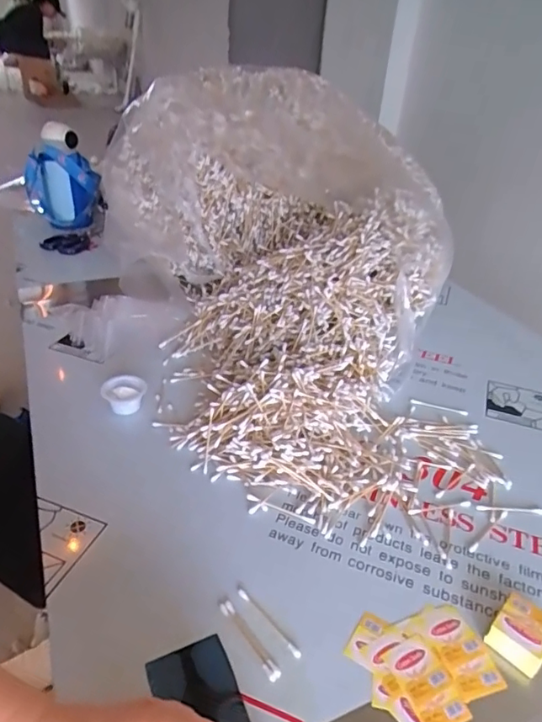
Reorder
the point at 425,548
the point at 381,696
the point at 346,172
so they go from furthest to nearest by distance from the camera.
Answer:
the point at 346,172
the point at 425,548
the point at 381,696

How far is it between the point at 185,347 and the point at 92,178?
1.941 feet

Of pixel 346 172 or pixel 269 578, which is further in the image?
pixel 346 172

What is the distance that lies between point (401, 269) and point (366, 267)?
0.149ft

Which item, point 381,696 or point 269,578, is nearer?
point 381,696

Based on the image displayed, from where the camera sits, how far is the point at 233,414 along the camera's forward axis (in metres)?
0.586

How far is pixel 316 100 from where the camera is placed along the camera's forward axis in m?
0.897

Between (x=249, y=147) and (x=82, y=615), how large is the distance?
0.718 m

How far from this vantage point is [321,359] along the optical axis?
2.102 feet

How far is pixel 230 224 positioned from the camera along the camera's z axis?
2.909ft

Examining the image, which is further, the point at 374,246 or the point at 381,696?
the point at 374,246

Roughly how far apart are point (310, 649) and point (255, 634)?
4.5 centimetres

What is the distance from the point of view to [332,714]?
1.228 feet

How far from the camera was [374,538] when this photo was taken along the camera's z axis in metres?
0.502

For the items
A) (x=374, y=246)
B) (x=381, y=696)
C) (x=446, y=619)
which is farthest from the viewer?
(x=374, y=246)

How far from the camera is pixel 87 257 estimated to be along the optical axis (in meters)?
1.080

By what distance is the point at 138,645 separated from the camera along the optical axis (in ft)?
1.325

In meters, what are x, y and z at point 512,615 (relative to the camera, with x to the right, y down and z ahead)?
(0.198, 0.209, 0.422)

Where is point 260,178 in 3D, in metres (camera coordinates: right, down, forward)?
(-0.018, -0.309, 0.870)

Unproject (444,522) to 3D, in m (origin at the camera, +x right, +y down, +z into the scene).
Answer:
(0.178, 0.165, 0.525)

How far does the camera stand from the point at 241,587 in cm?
45.0

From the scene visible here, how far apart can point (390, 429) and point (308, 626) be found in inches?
10.70

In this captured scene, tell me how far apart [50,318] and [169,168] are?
0.306m
